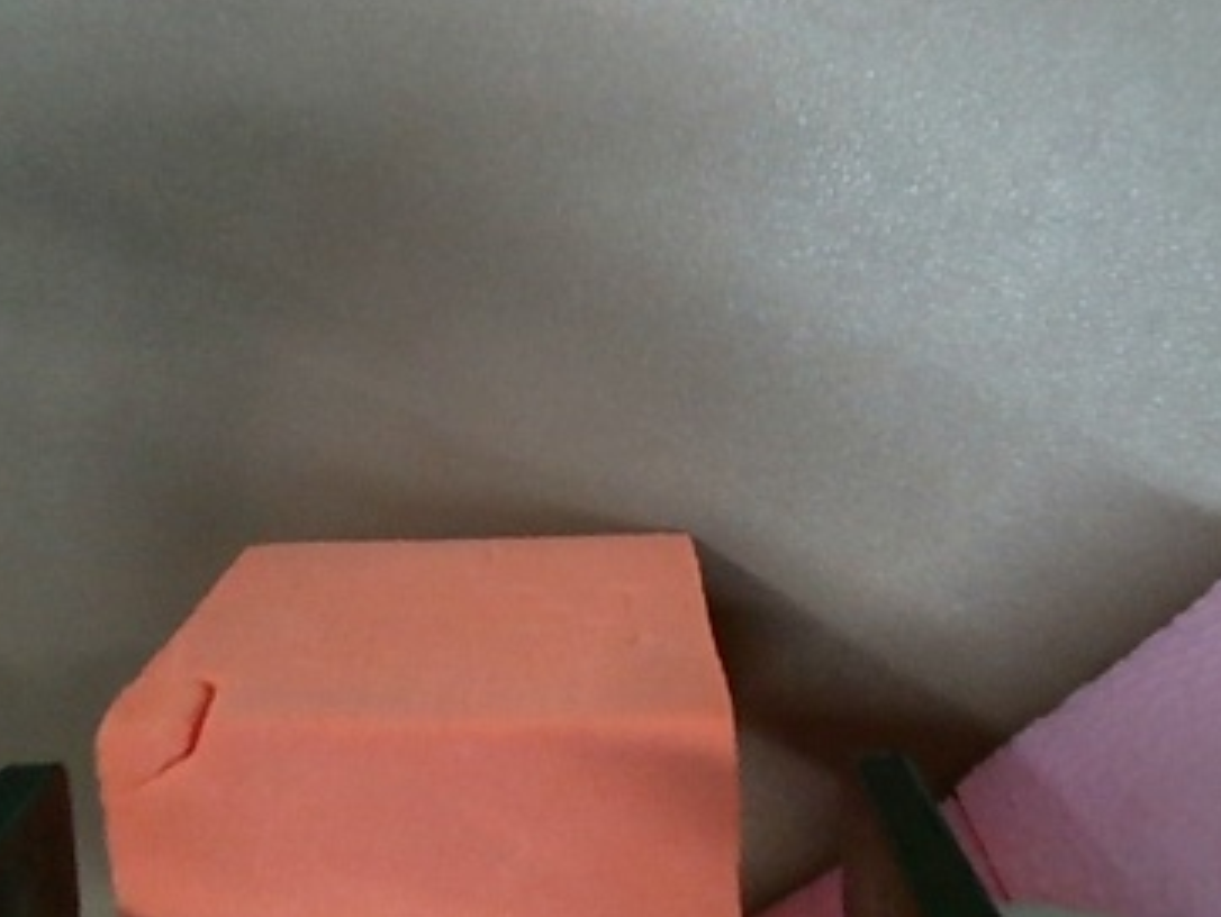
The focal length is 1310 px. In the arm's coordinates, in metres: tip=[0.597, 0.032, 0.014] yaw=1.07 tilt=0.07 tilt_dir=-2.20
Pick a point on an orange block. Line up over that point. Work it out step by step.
Orange block: at (423, 807)
Spot straight below the gripper: (461, 780)
Gap right in the picture ~ 0.002 m
Gap up in the picture ~ 0.016 m, after correcting for the viewing angle (in raw pixels, the point is below the landing spot)
Picture right, in the arm's axes = (cos(yaw), sin(yaw)) = (cos(1.07), sin(1.07)) = (0.480, 0.877)
Picture up, in the arm's axes = (-sin(yaw), cos(yaw)) = (-0.877, 0.480)
Move = gap right * picture right + gap up * picture up = 0.002 * (0.480, 0.877) + 0.016 * (-0.877, 0.480) = (-0.013, 0.009) m
Goal = tip + move = (0.597, 0.032) + (-0.013, 0.009) = (0.584, 0.041) m
Length of the move = sqrt((-0.013)**2 + 0.009**2) = 0.016 m
Lined up before moving (within 0.02 m)? 0.016 < 0.02, so yes
